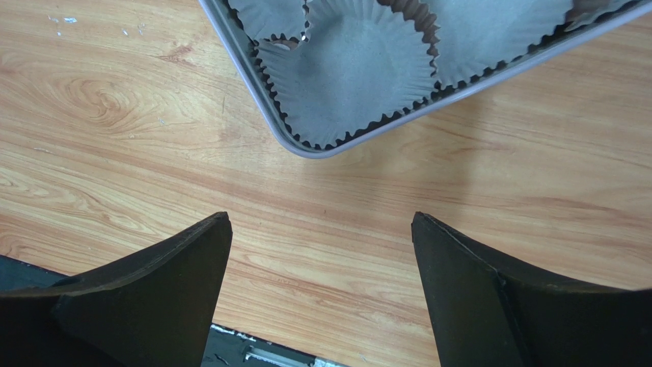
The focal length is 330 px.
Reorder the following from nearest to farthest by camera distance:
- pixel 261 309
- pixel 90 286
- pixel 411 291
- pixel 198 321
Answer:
pixel 90 286 → pixel 198 321 → pixel 411 291 → pixel 261 309

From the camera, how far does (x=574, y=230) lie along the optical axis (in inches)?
6.91

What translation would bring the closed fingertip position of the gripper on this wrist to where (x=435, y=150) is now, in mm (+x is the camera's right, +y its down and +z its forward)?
(62, -34, 28)

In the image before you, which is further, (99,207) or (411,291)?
(99,207)

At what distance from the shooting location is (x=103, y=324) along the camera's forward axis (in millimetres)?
66

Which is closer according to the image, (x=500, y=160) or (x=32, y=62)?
(x=500, y=160)

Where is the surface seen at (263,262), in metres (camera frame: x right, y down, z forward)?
(-0.041, 0.057, 0.233)

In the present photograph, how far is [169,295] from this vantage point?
0.303ft

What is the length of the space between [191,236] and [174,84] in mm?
126

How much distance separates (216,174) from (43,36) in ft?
0.462

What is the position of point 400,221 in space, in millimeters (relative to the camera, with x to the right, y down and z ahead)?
(47, 24, 197)

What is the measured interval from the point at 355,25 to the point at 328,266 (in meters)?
0.148

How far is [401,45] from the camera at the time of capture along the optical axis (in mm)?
140

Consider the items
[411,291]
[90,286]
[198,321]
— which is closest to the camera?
[90,286]

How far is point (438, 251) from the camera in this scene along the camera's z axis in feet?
0.366

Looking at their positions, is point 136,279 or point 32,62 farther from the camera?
point 32,62

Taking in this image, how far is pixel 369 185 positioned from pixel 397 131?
0.035 meters

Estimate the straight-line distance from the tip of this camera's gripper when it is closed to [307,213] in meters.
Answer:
0.061

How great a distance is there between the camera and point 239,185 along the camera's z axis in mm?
215

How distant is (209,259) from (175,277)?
25mm

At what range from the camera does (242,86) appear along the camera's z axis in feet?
0.623

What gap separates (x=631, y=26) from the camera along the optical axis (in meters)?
0.140

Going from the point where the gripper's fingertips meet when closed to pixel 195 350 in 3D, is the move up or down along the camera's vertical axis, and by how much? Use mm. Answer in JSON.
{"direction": "down", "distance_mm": 39}

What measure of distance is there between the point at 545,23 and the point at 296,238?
170mm

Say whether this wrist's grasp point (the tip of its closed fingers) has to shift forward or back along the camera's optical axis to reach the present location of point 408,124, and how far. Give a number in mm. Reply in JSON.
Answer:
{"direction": "forward", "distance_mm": 27}

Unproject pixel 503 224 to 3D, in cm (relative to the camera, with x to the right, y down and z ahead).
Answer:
(10.2, 2.4, 18.3)

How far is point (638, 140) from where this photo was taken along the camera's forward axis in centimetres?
15.5
